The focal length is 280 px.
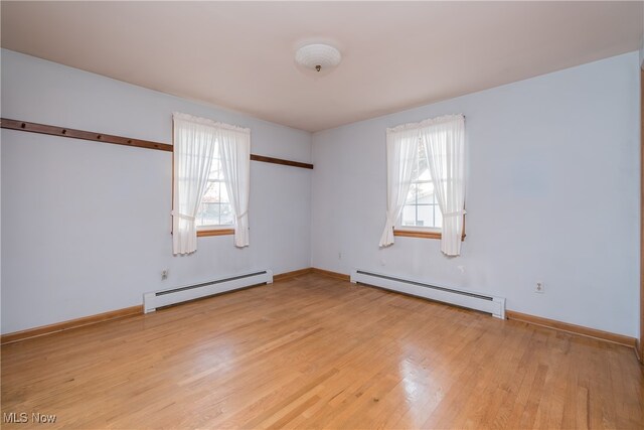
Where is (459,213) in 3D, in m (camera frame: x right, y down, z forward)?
(1.74, -0.01, 3.57)

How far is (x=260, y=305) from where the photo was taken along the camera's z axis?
3.65 metres

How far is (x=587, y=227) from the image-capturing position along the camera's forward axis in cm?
281

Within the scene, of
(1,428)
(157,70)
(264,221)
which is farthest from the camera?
(264,221)

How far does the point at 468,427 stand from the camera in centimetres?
162

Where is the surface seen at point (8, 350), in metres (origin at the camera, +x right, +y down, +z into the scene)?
(-2.72, 1.18, 2.45)

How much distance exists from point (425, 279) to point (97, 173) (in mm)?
4258

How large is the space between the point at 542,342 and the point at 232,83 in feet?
13.8

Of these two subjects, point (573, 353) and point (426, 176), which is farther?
point (426, 176)

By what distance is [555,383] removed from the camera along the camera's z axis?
2.04 metres

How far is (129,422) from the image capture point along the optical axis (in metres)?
1.65

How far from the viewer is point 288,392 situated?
193 centimetres

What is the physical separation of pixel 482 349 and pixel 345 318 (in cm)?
137

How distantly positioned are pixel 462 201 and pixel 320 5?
2720 mm

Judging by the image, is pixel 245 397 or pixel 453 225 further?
pixel 453 225

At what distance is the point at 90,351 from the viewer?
2.46m

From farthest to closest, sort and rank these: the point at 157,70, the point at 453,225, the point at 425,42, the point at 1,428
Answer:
the point at 453,225
the point at 157,70
the point at 425,42
the point at 1,428

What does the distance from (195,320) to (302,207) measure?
2.78 metres

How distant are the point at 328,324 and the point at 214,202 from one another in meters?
2.41

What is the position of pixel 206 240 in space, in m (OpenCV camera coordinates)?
(-1.65, 0.36, 4.03)

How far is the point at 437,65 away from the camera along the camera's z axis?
9.34 ft

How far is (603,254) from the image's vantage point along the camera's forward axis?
2.74 metres

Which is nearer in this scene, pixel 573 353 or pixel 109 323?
pixel 573 353
